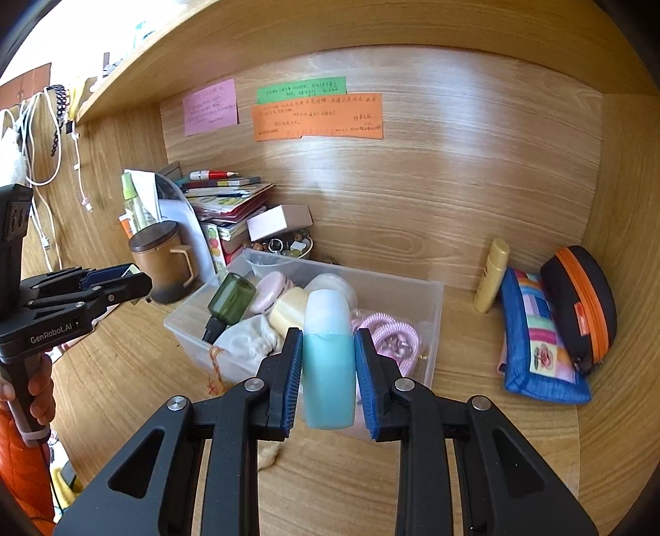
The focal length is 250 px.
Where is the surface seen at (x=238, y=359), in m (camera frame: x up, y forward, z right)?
(-0.070, 0.192, -0.071)

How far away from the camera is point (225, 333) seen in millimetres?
257

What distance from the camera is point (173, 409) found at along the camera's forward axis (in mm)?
59

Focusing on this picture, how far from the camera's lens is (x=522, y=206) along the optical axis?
0.258 metres

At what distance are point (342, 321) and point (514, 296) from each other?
0.834ft

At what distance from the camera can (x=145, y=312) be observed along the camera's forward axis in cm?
35.1

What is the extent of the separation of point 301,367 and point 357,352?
25mm

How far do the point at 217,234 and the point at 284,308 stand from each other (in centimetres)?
18.2

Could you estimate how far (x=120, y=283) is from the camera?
14.3 centimetres

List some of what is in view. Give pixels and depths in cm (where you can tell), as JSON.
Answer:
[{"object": "table", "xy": [509, 427], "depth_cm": 4.9}, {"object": "clear plastic bin", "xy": [434, 313]}, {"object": "green bottle", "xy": [230, 297], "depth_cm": 28.0}, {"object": "overhead shelf", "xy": [330, 29]}, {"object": "desktop", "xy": [338, 478], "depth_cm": 16.5}, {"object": "blue plastic bottle", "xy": [328, 358], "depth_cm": 10.8}]

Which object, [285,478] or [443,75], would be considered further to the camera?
[443,75]

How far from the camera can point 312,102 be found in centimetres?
30.0

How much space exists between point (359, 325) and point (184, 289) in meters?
0.300

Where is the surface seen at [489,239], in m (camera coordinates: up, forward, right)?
(0.049, 0.304, 0.232)

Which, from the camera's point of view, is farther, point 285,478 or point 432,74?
point 432,74

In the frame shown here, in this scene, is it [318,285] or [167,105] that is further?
[167,105]

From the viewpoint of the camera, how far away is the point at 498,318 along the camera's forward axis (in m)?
0.301

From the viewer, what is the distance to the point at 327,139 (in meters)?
0.327
